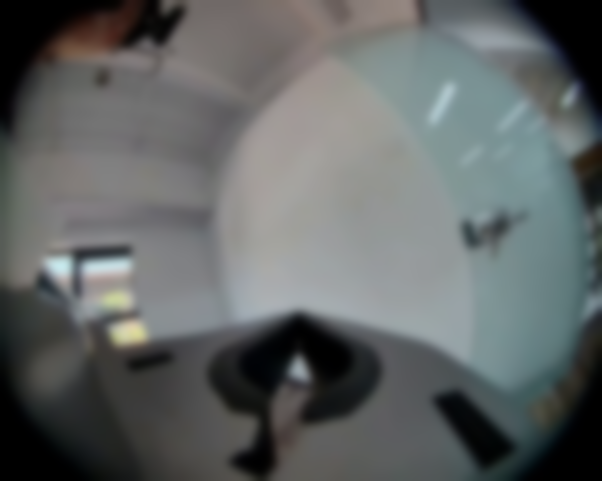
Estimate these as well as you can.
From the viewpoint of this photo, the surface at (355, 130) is 0.60 m away.
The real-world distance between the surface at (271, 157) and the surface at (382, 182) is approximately 0.81 m.
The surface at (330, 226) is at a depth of 0.72 m.
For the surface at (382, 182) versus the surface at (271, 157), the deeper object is the surface at (271, 157).
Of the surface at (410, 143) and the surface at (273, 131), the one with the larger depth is the surface at (273, 131).
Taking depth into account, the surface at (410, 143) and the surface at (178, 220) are 2.39 m apart.
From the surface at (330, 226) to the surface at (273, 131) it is 0.93 m.
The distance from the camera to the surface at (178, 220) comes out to 1.55 m.
